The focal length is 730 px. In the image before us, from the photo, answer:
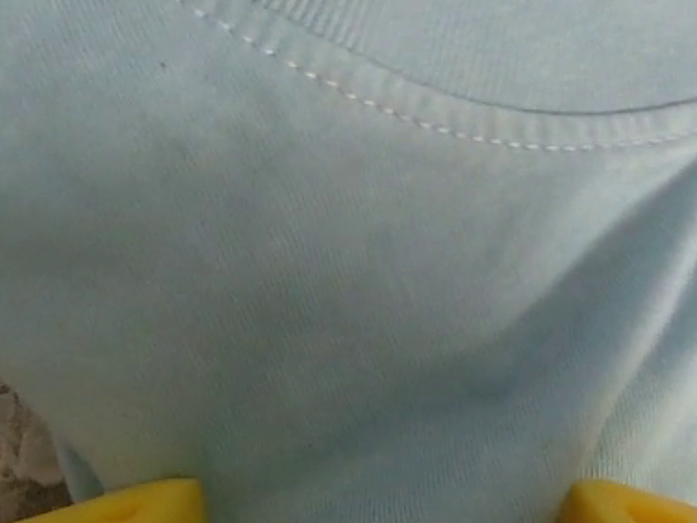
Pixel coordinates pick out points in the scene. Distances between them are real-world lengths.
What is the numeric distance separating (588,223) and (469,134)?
0.93 inches

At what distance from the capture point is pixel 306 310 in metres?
0.09

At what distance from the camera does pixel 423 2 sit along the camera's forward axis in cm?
9.0

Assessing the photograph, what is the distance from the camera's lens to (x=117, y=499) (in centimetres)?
8.4

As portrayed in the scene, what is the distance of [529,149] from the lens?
9.5 centimetres

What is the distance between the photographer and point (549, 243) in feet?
0.33

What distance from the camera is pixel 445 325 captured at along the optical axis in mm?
94

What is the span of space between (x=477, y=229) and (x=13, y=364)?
0.06 m

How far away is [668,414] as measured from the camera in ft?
0.36

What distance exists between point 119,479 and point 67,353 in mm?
19

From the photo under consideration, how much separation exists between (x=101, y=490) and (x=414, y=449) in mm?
43

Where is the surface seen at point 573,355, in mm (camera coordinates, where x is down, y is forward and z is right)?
(13, 98, 31)

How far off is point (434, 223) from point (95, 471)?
5.5 cm

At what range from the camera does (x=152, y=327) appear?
0.09m

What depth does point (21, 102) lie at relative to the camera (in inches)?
3.21

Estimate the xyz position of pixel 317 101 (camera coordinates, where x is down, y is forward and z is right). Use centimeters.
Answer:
(-1.9, 8.6, -0.4)

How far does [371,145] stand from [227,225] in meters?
0.02

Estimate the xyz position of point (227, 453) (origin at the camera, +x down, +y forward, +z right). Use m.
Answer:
(0.024, 0.092, -0.015)
